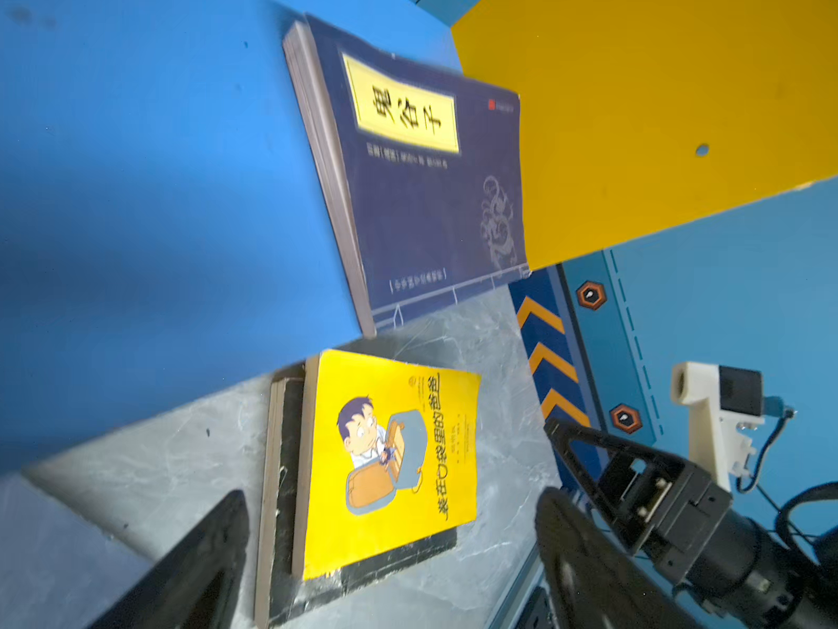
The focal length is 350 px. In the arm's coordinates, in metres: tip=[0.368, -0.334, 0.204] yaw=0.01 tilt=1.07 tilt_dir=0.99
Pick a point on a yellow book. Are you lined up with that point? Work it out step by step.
Yellow book: pixel (388, 467)
Spot straight below the gripper: (172, 476)
Gap right in the picture ≈ 0.156 m
Gap up in the picture ≈ -0.001 m
Picture right, in the arm's axes = (cos(yaw), sin(yaw)) = (cos(0.01), sin(0.01)) = (1.000, 0.010)
Picture up, in the arm's axes = (-sin(yaw), cos(yaw)) = (-0.010, 1.000)
Move = gap right × picture right + gap up × picture up = 0.156 × (1.000, 0.010) + (-0.001) × (-0.010, 1.000) = (0.156, 0.001) m
Goal = tip + move = (0.368, -0.334) + (0.156, 0.001) = (0.524, -0.333) m
Distance to move = √(0.156² + 0.001²) = 0.156 m
Lined up (within 0.02 m)? 0.156 ≥ 0.02, so no
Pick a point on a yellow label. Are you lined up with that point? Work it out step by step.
Yellow label: pixel (406, 112)
Spot straight below the gripper: (172, 476)
Gap right in the picture ≈ 0.031 m
Gap up in the picture ≈ 0.169 m
Picture right, in the arm's axes = (cos(yaw), sin(yaw)) = (cos(0.01), sin(0.01)) = (1.000, 0.010)
Picture up, in the arm's axes = (-sin(yaw), cos(yaw)) = (-0.010, 1.000)
Move = gap right × picture right + gap up × picture up = 0.031 × (1.000, 0.010) + 0.169 × (-0.010, 1.000) = (0.029, 0.169) m
Goal = tip + move = (0.368, -0.334) + (0.029, 0.169) = (0.397, -0.165) m
Distance to move = √(0.029² + 0.169²) = 0.171 m
Lined up (within 0.02 m)? 0.171 ≥ 0.02, so no
